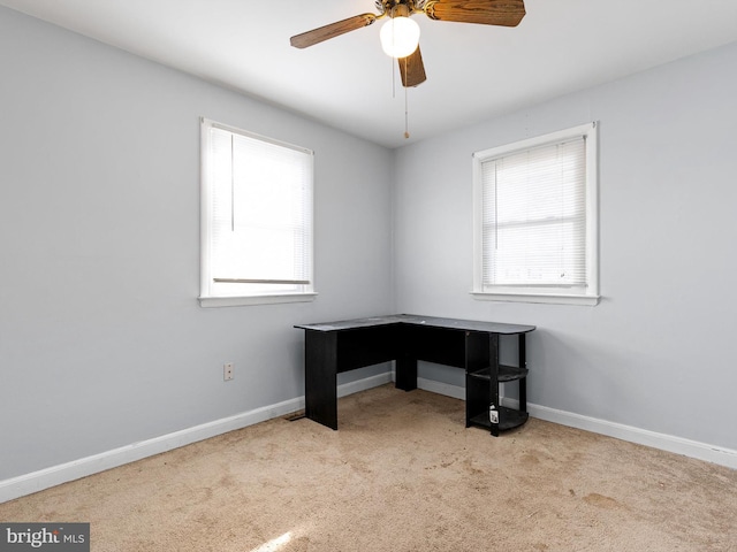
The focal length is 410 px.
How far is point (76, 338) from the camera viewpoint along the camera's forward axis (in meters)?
2.23

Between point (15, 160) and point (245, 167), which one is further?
point (245, 167)

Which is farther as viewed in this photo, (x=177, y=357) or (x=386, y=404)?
(x=386, y=404)

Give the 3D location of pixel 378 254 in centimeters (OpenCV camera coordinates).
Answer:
(10, -21, 409)

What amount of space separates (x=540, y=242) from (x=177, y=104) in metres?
2.79

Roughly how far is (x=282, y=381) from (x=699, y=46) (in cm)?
352

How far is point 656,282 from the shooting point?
2605mm

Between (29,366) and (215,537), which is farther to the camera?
(29,366)

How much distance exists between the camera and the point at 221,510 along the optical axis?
1915 millimetres

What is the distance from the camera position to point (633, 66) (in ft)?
8.52

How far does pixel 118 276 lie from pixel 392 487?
195cm

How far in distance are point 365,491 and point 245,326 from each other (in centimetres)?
148

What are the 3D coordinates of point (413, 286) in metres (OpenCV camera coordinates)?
(0.45, 0.11, 4.05)

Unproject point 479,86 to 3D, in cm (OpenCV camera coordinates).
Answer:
(79, -134, 287)

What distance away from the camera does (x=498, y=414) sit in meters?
2.77

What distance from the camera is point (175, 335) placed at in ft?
8.62

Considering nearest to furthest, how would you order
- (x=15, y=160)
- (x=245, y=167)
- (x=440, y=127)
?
(x=15, y=160) → (x=245, y=167) → (x=440, y=127)

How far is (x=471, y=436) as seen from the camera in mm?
2783

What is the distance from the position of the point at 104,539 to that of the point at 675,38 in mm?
3796

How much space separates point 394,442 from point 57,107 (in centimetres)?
277

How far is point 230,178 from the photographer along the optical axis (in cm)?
294

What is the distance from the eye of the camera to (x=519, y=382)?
3.19 m

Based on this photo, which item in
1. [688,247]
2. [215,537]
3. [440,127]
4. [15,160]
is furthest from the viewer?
[440,127]
